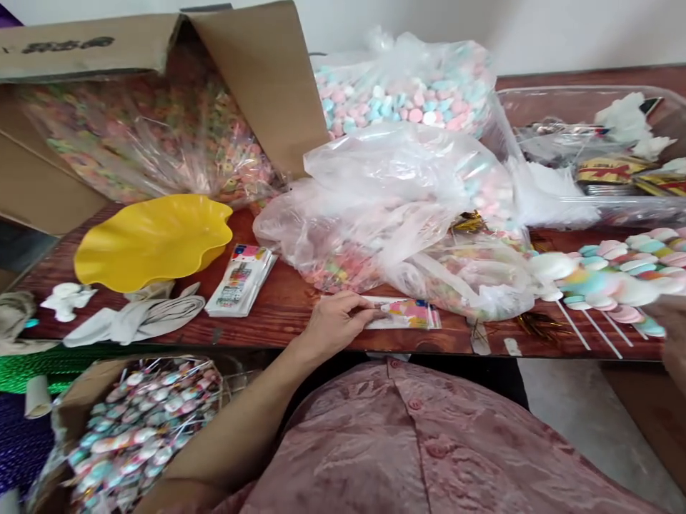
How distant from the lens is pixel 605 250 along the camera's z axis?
0.327 meters

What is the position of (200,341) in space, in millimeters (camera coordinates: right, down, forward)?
(-230, 180, 372)

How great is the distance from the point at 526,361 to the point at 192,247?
1135 millimetres

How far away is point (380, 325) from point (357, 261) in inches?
5.55

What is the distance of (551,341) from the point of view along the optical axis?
0.304 metres

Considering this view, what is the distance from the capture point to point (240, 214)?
513 mm

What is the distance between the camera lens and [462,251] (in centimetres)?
34.9

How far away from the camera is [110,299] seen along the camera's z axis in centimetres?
42.9

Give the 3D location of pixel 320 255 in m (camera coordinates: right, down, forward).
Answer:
(-0.036, -0.003, 0.369)

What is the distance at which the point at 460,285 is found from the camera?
29.6cm

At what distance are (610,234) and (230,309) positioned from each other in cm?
71.2

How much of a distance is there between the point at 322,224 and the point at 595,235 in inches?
20.59

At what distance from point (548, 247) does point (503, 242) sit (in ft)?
0.406

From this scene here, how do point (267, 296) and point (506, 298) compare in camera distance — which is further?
point (267, 296)

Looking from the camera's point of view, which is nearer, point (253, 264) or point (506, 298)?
point (506, 298)

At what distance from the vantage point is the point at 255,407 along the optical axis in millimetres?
246

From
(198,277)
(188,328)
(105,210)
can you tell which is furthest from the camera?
(105,210)

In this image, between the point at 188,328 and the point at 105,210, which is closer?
the point at 188,328

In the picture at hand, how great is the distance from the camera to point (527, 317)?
31.4 centimetres

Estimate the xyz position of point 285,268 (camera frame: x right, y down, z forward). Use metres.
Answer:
(-0.105, 0.029, 0.420)

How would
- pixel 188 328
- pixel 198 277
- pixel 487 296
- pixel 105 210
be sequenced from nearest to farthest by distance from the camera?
1. pixel 487 296
2. pixel 188 328
3. pixel 198 277
4. pixel 105 210

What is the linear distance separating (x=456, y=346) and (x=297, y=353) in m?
0.225

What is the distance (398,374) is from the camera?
1.036 feet
